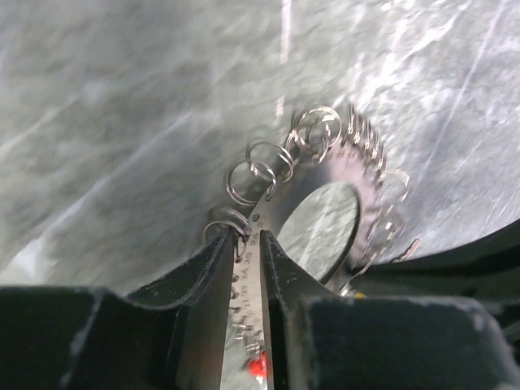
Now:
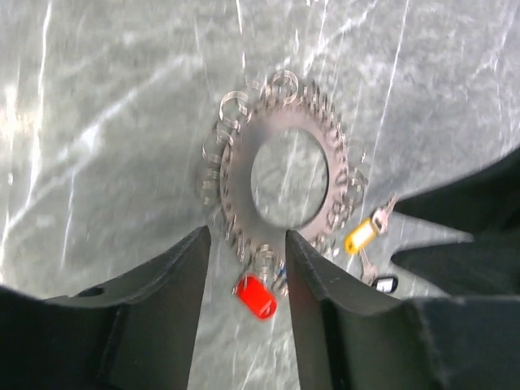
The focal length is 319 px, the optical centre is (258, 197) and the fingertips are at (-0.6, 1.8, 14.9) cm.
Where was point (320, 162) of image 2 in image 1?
[349, 223]
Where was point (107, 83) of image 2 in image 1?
[56, 174]
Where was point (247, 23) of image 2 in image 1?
[295, 48]
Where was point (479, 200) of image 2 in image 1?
out of view
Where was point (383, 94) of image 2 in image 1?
[439, 130]
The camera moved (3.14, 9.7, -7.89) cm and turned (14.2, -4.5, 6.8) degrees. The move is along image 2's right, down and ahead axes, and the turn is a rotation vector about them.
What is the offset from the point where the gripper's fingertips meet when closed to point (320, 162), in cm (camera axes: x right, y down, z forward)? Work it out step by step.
Match in image 1: (349, 223)
Lens distortion: small
Corrected for the turn = (349, 223) rotated by (-14.2, 4.5, -6.8) degrees = (390, 294)
Shift in y = 294 − 162 = 132 px
Pixels from centre = 294 − 197 = 97 px
Depth = (focal length × move down − pixels from centre × move ahead) / shift = (319 × 9.7 − 97 × (-7.89)) / 132 = (3094.3 − (-765.33)) / 132 = 3859.63 / 132 = 29.2 cm
Right of the camera = (x − centre x) × depth / focal length = (320 − 258) × 29.2 / 319 = 5.7 cm
Down from the camera = (y − centre y) × depth / focal length = (162 − 197) × 29.2 / 319 = -3.2 cm
Offset = (right, down, depth) − fingertips = (5.7, -3.2, 29.2) − (-0.6, 1.8, 14.9) = (6.3, -5.0, 14.3) cm
Between the fingers? no
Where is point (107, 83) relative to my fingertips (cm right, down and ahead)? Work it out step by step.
Match in image 1: (56, 174)
Lens distortion: small
Corrected for the turn = (56, 174) rotated by (-14.2, 4.5, -6.8) degrees = (89, 275)
Shift in y = 275 − 83 = 192 px
Pixels from centre = 275 − 197 = 78 px
Depth = (focal length × move down − pixels from centre × move ahead) / shift = (319 × 9.7 − 78 × (-7.89)) / 192 = (3094.3 − (-615.42)) / 192 = 3709.72 / 192 = 19.3 cm
Right of the camera ≈ -9.3 cm
Down from the camera ≈ -7.0 cm
Offset = (right, down, depth) − fingertips = (-9.3, -7.0, 19.3) − (-0.6, 1.8, 14.9) = (-8.7, -8.8, 4.4) cm
Between the fingers? no
